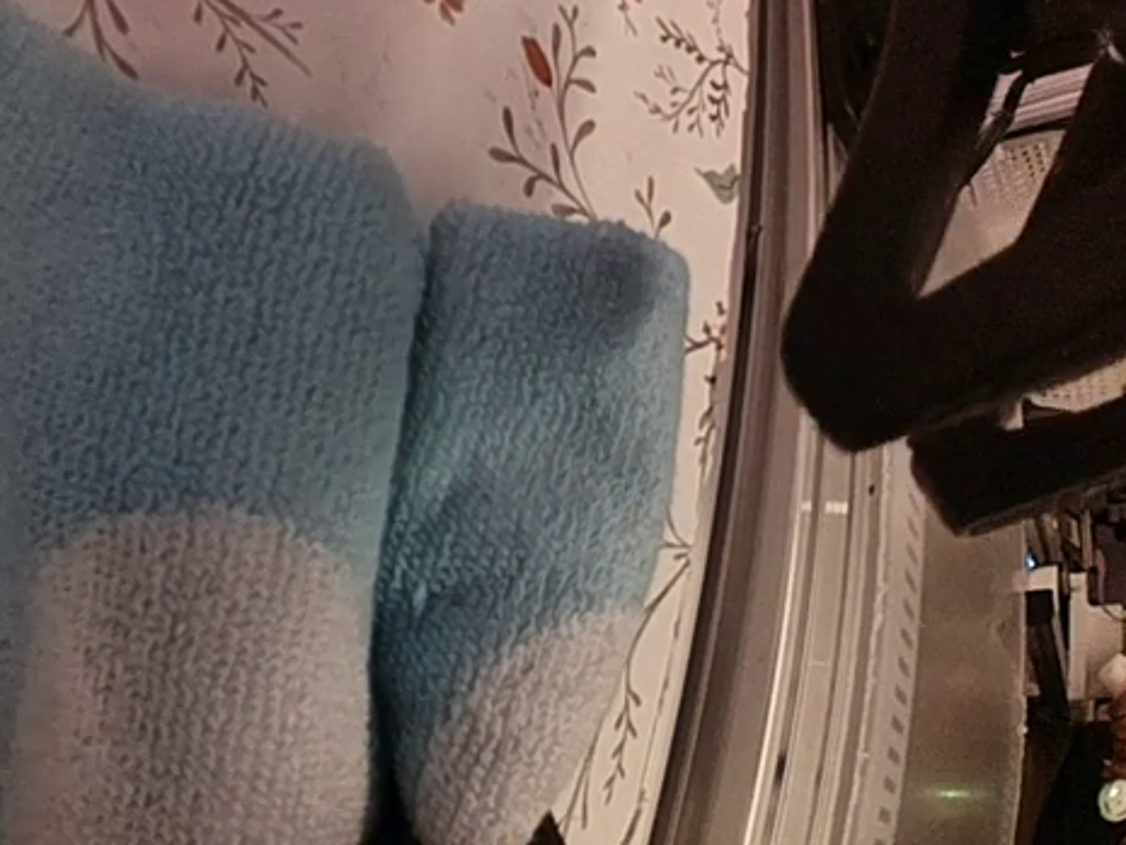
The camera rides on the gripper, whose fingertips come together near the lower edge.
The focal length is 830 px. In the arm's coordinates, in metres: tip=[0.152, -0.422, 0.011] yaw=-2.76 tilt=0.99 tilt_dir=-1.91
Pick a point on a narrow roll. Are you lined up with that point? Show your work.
Narrow roll: pixel (529, 475)
Where the gripper would land, going straight down: (411, 818)
Gap right in the image ≈ -0.008 m (as if seen from straight overhead; perspective puts the point's pixel right of the landing spot)
Gap up in the image ≈ 0.043 m
Image right, in the arm's axes = (cos(yaw), sin(yaw)) = (cos(-2.76), sin(-2.76)) = (-0.928, -0.372)
Image up, in the arm's axes = (-sin(yaw), cos(yaw)) = (0.372, -0.928)
Move = gap right × image right + gap up × image up = -0.008 × (-0.928, -0.372) + 0.043 × (0.372, -0.928) = (0.023, -0.037) m
New position = tip + move = (0.152, -0.422) + (0.023, -0.037) = (0.175, -0.459) m
Distance to move = √(0.023² + (-0.037)²) = 0.044 m
Lined up (within 0.02 m)? 0.044 ≥ 0.02, so no
